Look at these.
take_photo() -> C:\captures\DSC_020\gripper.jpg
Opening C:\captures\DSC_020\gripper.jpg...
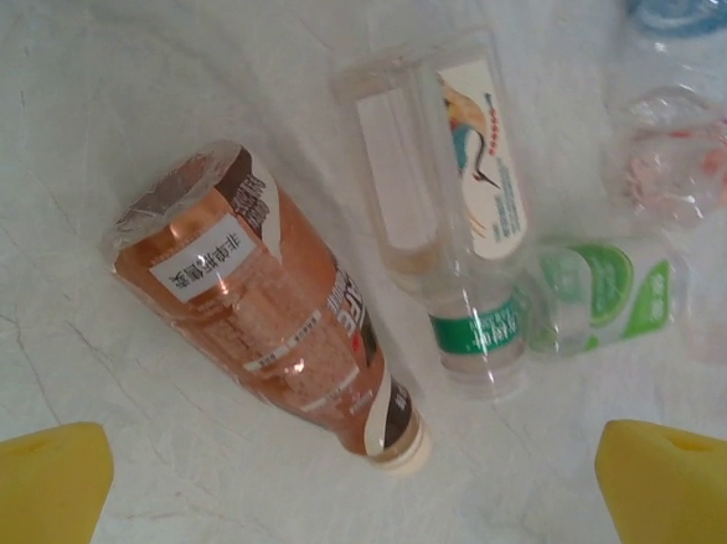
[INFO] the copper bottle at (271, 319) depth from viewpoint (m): 0.148
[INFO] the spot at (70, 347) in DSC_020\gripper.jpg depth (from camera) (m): 0.171
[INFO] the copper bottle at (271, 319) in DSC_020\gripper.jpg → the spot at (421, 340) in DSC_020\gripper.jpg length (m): 0.126
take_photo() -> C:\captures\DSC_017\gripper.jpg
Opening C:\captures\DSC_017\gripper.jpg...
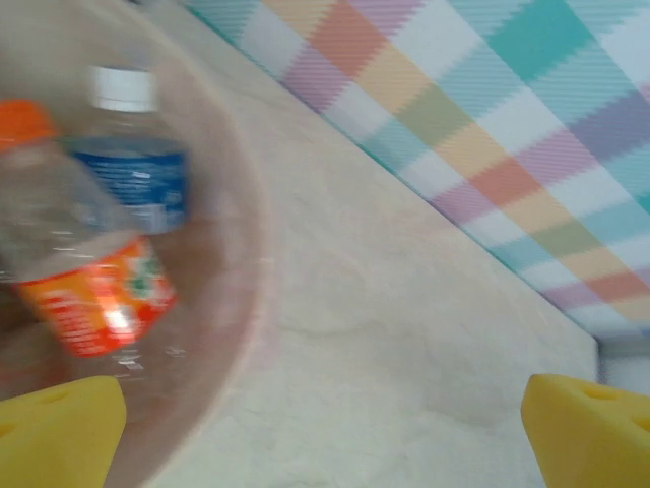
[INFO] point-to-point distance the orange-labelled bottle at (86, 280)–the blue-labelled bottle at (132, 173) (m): 0.069
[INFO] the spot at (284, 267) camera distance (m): 0.548
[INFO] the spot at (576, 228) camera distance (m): 0.698
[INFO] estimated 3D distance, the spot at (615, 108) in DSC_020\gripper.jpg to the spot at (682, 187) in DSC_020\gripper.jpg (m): 0.071
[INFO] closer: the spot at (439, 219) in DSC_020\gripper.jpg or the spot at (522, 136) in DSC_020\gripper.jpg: spot at (439, 219) in DSC_020\gripper.jpg
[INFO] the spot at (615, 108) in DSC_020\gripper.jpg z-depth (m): 0.329
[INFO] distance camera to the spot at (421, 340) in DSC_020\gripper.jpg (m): 0.257
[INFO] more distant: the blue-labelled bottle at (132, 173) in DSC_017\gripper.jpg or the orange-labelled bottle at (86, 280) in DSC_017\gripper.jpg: blue-labelled bottle
